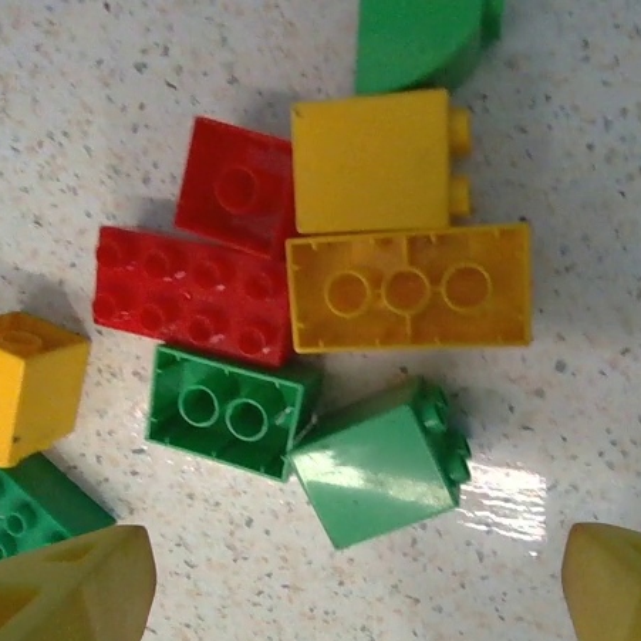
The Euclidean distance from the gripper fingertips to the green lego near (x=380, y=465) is 0.059 m.
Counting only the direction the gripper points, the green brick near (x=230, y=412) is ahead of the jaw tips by 0.074 m.
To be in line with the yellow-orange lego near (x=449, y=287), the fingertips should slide 0.025 m to the right.
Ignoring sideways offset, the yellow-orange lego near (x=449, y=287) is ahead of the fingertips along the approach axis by 0.072 m.
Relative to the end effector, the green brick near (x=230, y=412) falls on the left.
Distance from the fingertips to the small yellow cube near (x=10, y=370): 0.134 m.
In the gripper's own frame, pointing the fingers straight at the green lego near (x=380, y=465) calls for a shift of 0.007 m to the right and 0.024 m down.
